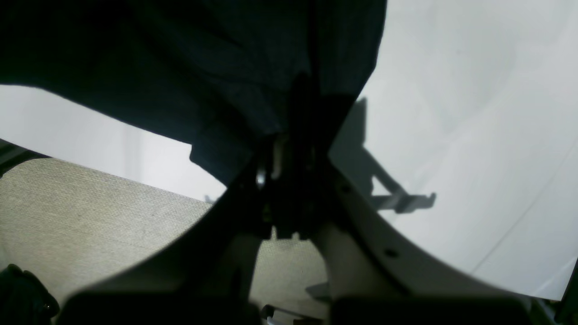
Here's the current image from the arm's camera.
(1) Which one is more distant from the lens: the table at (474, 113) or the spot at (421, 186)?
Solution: The spot at (421, 186) sits farther back.
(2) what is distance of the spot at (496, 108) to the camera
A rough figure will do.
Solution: It's about 175 mm away.
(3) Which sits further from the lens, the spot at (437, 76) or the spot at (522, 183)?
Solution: I'd go with the spot at (522, 183).
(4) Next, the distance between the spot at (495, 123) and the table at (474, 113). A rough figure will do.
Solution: It's about 20 mm.
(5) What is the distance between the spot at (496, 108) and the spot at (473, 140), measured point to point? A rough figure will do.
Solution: They're about 26 mm apart.
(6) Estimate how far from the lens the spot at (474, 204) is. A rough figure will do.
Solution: I'd say 213 mm.
